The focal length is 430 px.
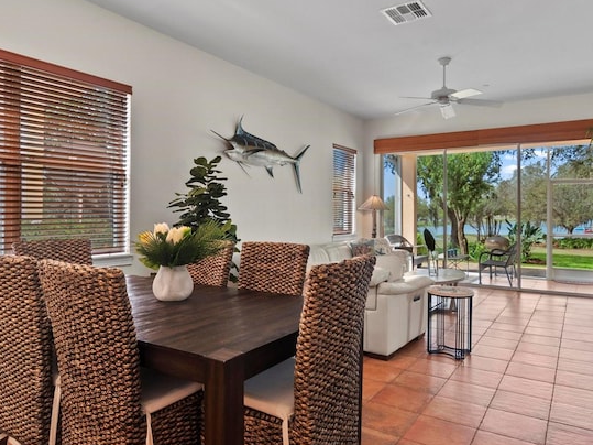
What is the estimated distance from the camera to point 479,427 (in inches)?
96.2

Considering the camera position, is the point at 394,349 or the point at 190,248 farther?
the point at 394,349

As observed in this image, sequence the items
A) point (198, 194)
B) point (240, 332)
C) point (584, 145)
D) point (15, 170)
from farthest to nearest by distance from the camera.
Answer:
point (584, 145) → point (198, 194) → point (15, 170) → point (240, 332)

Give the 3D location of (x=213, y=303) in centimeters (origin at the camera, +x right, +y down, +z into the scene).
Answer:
(-43, 42, 226)

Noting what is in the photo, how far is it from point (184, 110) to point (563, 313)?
199 inches

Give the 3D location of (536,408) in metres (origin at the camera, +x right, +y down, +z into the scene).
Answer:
(1.53, 1.18, 2.68)

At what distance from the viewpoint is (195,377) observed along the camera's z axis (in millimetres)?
1490

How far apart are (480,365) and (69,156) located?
3.71m

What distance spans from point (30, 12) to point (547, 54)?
15.8 feet

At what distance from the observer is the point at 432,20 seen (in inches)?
147

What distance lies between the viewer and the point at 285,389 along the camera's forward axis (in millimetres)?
1825

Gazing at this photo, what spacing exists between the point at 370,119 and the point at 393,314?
494cm

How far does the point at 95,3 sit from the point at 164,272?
8.57 ft

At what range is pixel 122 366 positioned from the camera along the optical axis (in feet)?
5.26

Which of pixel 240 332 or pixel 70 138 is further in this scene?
pixel 70 138

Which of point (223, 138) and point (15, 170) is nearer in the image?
point (15, 170)

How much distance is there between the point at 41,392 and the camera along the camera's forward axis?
1936 mm

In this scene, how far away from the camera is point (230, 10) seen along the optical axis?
3.64 metres

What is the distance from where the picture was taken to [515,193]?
677 cm

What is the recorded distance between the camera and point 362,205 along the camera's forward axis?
738cm

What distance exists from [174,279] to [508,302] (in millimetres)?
5141

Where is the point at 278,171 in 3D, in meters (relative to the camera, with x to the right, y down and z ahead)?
(-0.23, -0.68, 5.75)

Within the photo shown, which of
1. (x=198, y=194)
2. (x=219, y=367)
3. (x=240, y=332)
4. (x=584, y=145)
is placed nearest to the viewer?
(x=219, y=367)
